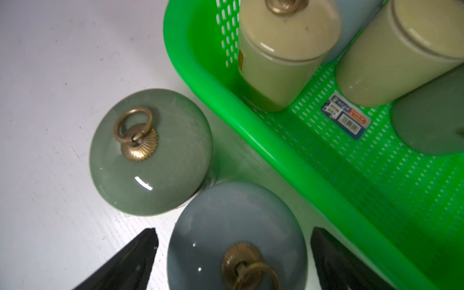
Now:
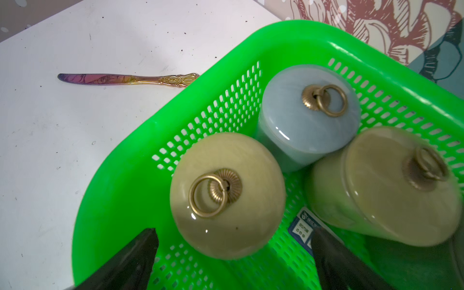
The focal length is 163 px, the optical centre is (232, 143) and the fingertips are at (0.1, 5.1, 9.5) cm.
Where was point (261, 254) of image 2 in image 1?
[297, 127]
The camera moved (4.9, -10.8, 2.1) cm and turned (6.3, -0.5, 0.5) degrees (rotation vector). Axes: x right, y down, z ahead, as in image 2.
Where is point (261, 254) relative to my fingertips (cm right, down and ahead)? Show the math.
In image 1: (297, 127)
Lens distortion: small, but non-square pixels can throw off triangulation
Estimated depth ≈ 17.6 cm
Right of the camera ≈ 3.2 cm
Down from the camera ≈ 11.2 cm
Offset = (right, down, depth) - fingertips = (3.2, 11.2, 17.6) - (0.1, 5.1, 9.5) = (3.1, 6.1, 8.1) cm
If I closed now, would that point be between the fingertips? no
